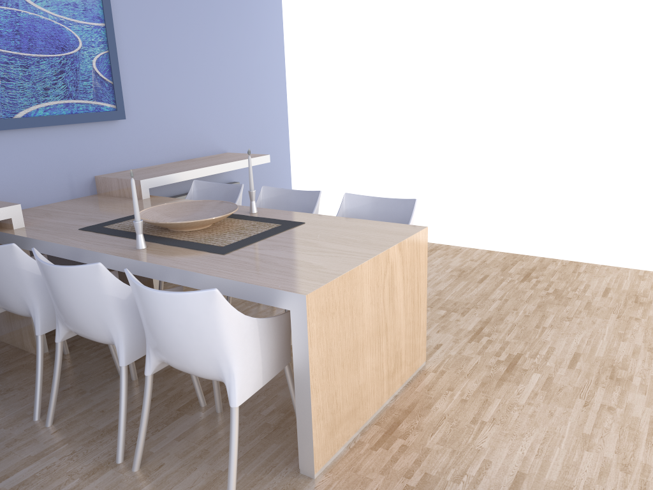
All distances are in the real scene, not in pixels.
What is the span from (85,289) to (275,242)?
803 mm

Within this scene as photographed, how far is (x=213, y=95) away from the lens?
461cm

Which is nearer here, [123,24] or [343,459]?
[343,459]

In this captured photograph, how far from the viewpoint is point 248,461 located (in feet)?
7.14

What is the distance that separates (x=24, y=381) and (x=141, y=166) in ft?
5.82

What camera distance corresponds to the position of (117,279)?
2.11m

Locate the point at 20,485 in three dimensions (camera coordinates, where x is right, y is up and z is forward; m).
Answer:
(-1.13, -0.89, 2.09)

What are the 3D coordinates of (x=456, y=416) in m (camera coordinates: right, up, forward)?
(0.55, -0.73, 2.41)

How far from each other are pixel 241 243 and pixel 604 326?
7.02 feet

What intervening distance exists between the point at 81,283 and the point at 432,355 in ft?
5.73

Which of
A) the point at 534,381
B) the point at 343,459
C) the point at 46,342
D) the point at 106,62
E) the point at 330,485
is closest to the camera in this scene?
the point at 330,485

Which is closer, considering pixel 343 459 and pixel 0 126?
pixel 343 459

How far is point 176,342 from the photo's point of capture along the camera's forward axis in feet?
6.16

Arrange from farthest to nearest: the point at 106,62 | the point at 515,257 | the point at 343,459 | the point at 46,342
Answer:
the point at 515,257 → the point at 106,62 → the point at 46,342 → the point at 343,459

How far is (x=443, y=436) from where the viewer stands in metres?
2.29

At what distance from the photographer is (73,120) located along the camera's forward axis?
3.53 meters

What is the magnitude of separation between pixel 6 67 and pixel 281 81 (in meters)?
2.60

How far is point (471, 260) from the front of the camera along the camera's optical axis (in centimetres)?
444

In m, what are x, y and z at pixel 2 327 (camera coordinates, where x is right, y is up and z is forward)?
(-1.87, -0.48, 3.26)

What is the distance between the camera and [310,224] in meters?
2.79

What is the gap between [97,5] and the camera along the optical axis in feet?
11.7

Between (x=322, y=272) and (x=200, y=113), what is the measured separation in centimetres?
286
